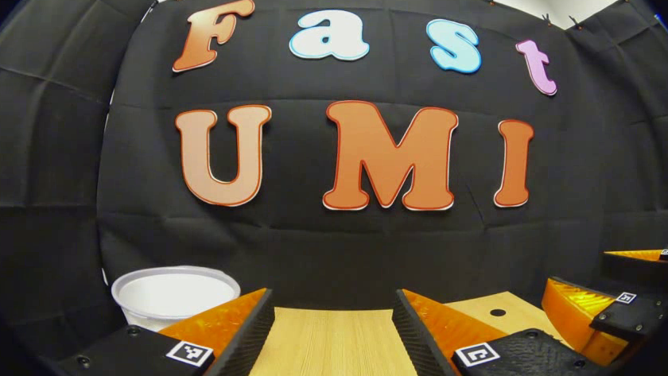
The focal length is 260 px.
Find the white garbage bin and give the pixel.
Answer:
[172,293]

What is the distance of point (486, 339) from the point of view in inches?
2.68

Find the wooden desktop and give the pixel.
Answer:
(316, 362)

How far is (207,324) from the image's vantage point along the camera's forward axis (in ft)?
0.270

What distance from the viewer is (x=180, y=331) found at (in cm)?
7.2

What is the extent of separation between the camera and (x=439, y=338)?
0.077 m
